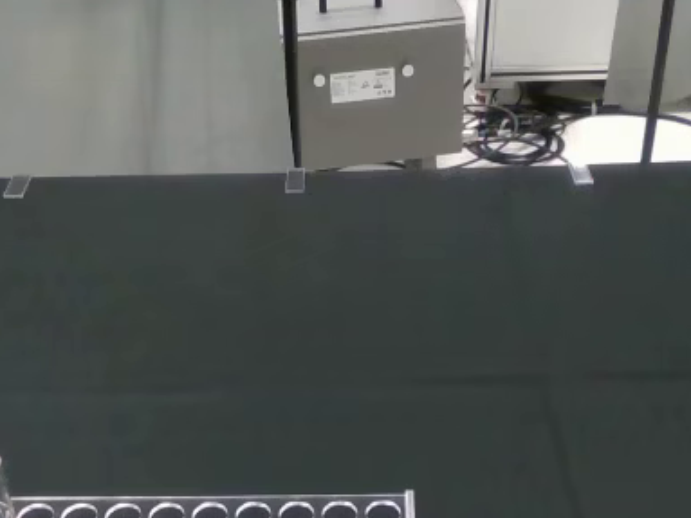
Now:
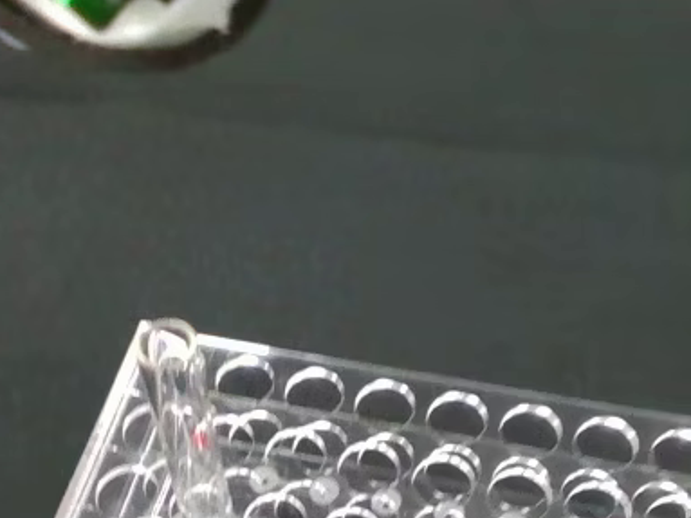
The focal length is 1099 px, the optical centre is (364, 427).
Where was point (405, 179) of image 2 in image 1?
[141, 416]
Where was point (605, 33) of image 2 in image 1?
[265, 319]
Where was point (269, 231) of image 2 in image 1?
[52, 458]
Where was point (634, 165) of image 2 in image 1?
[288, 390]
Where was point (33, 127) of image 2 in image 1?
out of view
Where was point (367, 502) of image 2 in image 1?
out of view
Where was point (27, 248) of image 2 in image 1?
out of view
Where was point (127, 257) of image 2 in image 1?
out of view
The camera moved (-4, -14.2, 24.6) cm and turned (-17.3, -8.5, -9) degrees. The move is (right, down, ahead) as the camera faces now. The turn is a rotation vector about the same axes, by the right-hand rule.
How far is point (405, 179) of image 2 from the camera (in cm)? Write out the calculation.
Match in image 1: (141, 416)
Lens distortion: small
Without the rotation = (141, 416) rotated by (17.3, 8.5, 9) degrees = (332, 53)
Parallax in y = 53 − 179 = -126 px
Pixels from centre = 53 − 427 = -374 px
Depth = (focal length × move down − pixels from centre × move ahead) / parallax = (1099 × (-14.2) − (-374) × 24.6) / (-126) = (-15605.8 − (-9200.4)) / (-126) = -6405.4 / (-126) = 50.8 cm
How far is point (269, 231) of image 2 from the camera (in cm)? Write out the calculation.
Match in image 1: (52, 458)
Lens distortion: small
Without the rotation = (52, 458) rotated by (17.3, 8.5, 9) degrees = (239, 85)
Parallax in y = 85 − 231 = -146 px
Pixels from centre = 85 − 427 = -342 px
Depth = (focal length × move down − pixels from centre × move ahead) / parallax = (1099 × (-14.2) − (-342) × 24.6) / (-146) = (-15605.8 − (-8413.2)) / (-146) = -7192.6 / (-146) = 49.3 cm
